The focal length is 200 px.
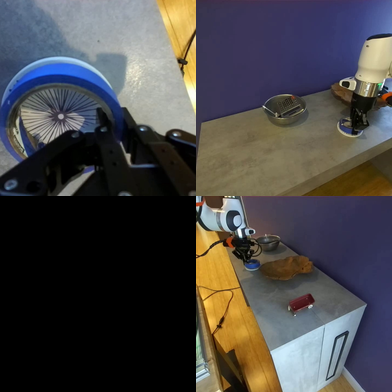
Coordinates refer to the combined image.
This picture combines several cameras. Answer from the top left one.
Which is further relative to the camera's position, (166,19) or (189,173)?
(166,19)

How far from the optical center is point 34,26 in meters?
0.151

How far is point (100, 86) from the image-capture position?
5.40 inches

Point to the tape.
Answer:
(63,70)

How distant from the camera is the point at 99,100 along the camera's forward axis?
0.141 m

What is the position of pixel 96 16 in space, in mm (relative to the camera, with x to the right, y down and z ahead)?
(-1, -64, 156)

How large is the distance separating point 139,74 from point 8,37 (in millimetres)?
114

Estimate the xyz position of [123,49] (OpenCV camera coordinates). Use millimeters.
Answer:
(21, -41, 170)

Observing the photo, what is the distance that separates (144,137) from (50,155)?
0.056 meters

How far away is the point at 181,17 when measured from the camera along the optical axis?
0.884m

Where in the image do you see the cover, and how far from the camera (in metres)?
[60, 116], 0.176 metres

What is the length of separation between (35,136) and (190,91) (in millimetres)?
1003

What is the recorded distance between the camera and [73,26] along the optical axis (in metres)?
0.156

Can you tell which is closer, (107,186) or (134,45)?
(107,186)

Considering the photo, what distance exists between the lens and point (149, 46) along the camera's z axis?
17.3cm

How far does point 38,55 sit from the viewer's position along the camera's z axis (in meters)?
0.159

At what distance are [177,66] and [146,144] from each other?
3.93 inches

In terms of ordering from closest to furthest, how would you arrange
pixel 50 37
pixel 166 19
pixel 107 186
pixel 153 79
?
1. pixel 107 186
2. pixel 50 37
3. pixel 153 79
4. pixel 166 19

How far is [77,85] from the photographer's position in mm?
134
